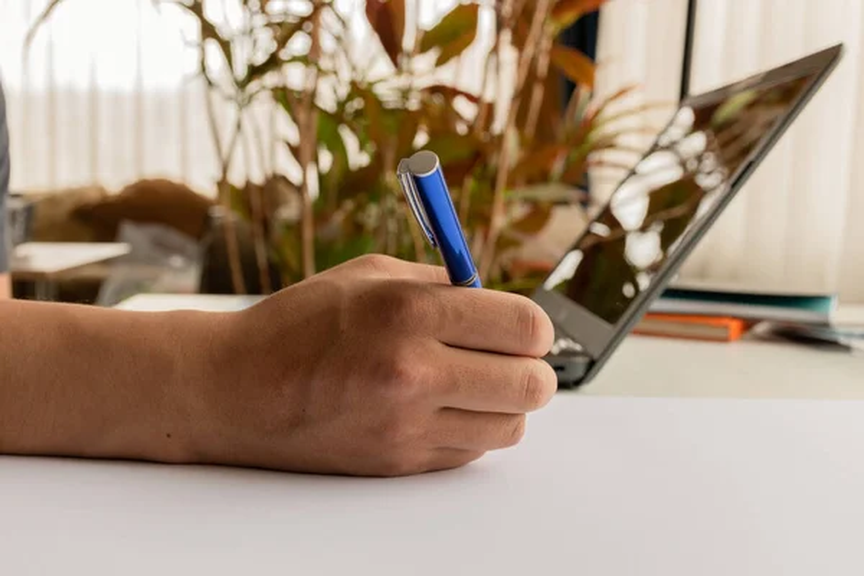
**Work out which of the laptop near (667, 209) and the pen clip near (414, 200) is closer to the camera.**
The pen clip is nearer the lens.

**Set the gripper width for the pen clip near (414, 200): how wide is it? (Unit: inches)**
Something like 0.2 in.

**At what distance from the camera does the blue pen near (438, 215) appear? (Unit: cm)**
Its depth is about 52.9 cm.

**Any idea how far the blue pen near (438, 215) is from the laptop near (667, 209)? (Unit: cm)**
Somewhere around 29.2 cm.

